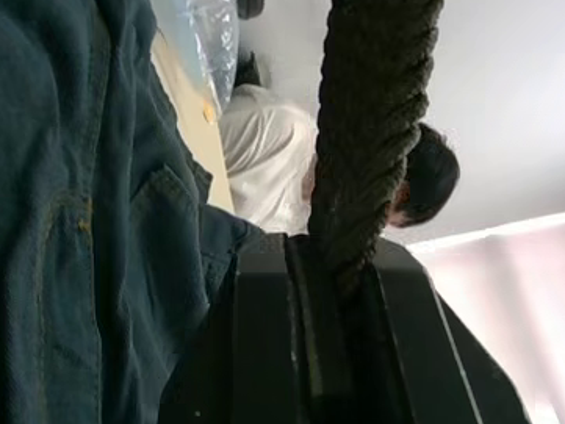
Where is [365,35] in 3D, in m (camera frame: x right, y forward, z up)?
(0.010, 0.077, 0.022)

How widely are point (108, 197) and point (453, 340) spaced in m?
0.222

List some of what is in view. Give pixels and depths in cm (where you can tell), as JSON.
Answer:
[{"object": "braid", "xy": [379, 89], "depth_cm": 7.3}, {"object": "person", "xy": [268, 150]}]

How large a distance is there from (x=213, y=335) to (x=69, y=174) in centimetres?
18.5

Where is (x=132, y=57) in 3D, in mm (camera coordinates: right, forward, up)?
(-77, 315, 79)

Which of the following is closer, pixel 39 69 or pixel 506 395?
pixel 506 395

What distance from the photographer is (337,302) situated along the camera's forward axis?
0.072 meters

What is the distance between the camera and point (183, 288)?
35.4cm

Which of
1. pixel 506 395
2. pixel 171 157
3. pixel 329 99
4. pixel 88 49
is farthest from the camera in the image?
pixel 171 157

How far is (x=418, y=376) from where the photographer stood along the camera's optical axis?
0.200 ft

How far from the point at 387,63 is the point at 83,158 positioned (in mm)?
199

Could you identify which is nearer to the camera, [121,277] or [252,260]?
[252,260]

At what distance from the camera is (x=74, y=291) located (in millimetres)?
215

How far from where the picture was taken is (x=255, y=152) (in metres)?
1.146

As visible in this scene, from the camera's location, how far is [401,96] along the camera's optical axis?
0.237ft

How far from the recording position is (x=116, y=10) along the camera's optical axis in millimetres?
299

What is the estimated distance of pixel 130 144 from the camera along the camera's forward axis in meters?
0.292

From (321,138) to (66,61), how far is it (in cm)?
18.3
